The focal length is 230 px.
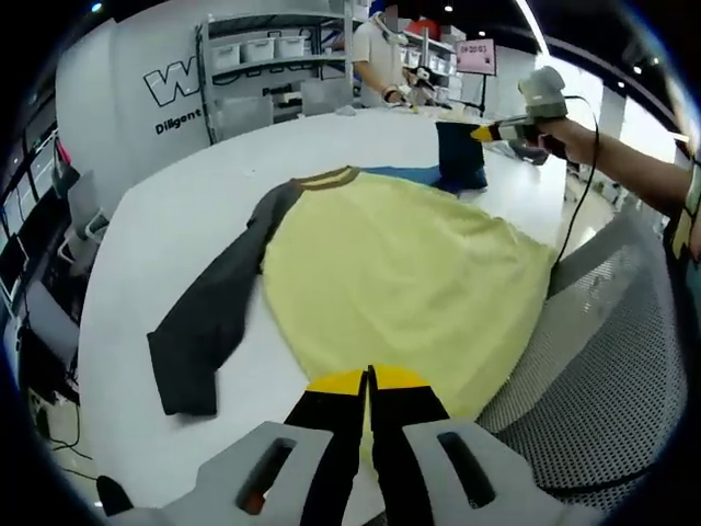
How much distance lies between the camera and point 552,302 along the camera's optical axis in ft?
0.683

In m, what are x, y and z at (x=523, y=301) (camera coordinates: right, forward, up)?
(0.190, 0.213, -0.044)

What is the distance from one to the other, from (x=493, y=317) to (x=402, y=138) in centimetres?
64.5

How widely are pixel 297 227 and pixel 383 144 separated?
446mm

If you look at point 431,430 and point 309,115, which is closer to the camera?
point 431,430

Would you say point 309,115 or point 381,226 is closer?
point 381,226

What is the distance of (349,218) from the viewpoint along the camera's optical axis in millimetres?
322

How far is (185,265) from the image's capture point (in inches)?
10.38

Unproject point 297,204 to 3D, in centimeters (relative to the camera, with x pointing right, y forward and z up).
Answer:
(-9.4, 35.4, 9.3)

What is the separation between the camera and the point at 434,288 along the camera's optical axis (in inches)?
9.10

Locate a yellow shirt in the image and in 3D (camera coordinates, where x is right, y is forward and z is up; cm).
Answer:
[400, 274], at (4.7, 24.7, -1.2)

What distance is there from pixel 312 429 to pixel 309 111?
7.948 feet

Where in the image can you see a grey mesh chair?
(597,384)

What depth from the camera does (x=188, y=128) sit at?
1682 mm

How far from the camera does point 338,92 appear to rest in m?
2.001

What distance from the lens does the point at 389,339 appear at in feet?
0.638

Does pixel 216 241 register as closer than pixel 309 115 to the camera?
Yes

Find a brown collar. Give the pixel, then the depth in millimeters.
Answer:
(329,175), 425 millimeters

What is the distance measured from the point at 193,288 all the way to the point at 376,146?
563mm

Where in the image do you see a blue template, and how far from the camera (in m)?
(400,172), 0.442 m

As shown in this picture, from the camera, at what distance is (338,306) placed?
0.220 m
